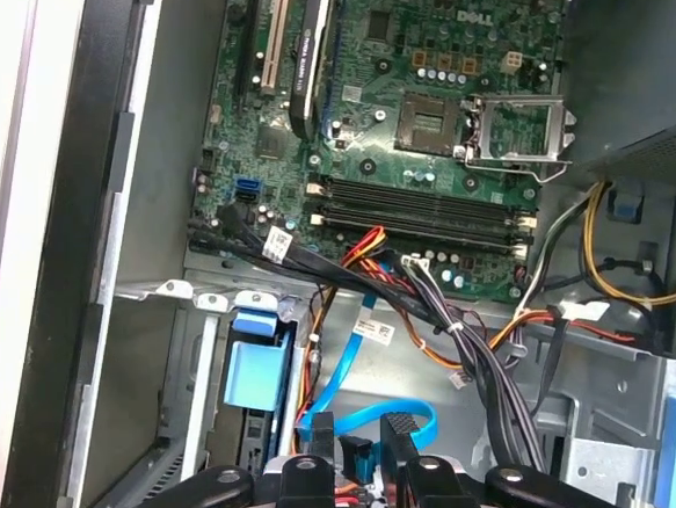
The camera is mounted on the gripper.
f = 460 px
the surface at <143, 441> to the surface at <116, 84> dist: 0.228 m.
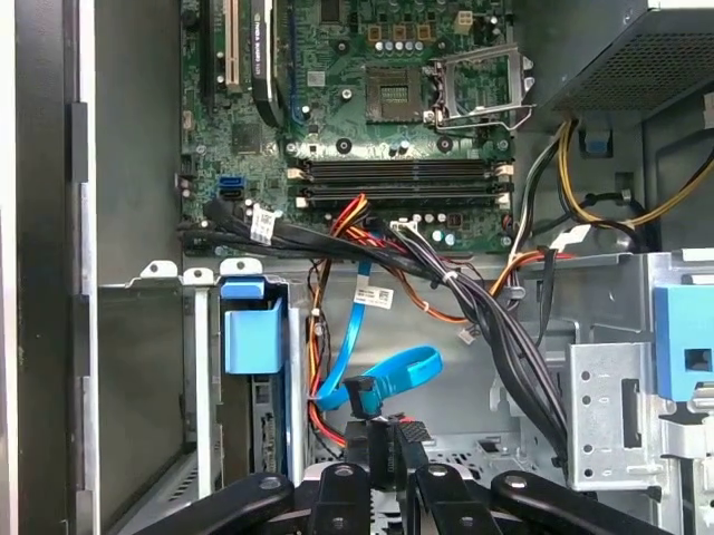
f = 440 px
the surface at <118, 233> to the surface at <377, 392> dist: 0.151 m.
